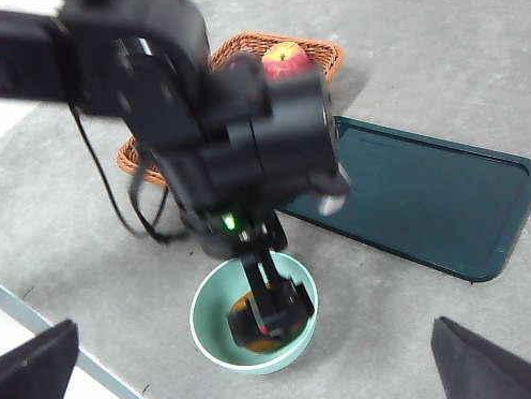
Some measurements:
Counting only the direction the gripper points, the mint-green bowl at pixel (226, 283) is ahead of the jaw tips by 31.9 centimetres.
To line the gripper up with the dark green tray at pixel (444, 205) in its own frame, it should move 20.0 centimetres to the right and 10.1 centimetres down.
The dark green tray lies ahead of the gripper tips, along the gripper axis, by 37.7 centimetres.
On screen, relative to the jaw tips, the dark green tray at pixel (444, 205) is higher.
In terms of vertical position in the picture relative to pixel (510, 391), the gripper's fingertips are further up.
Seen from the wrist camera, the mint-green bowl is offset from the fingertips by 2.9 centimetres to the left.
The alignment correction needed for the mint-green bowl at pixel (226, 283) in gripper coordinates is 2.9 centimetres to the left and 16.3 centimetres down.
